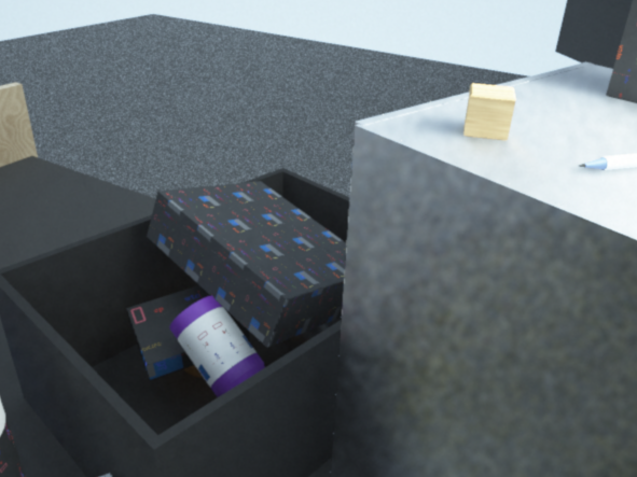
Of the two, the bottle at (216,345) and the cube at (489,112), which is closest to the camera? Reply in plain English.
The cube, I think.

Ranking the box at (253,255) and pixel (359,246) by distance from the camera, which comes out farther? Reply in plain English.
The box at (253,255), by depth.

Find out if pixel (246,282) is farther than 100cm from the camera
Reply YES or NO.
NO

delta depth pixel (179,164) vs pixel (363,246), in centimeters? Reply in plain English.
Around 241.9cm, I think.

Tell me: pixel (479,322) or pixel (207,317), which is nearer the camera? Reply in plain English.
Pixel (479,322) is in front.

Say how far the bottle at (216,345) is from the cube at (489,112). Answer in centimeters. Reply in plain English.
Close to 34.6cm.

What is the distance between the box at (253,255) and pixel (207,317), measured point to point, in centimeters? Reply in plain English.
approx 7.5cm

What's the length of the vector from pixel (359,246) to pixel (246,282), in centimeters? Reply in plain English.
My estimate is 19.3cm.

